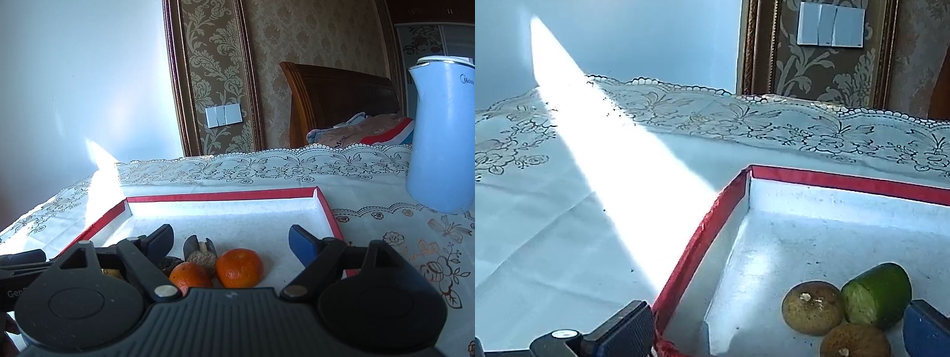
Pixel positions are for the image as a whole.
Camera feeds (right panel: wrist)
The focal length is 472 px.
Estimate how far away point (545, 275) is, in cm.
24.5
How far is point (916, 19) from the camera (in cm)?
113.3
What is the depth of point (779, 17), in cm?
87.1
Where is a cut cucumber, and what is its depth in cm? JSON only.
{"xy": [876, 295], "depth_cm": 21.9}
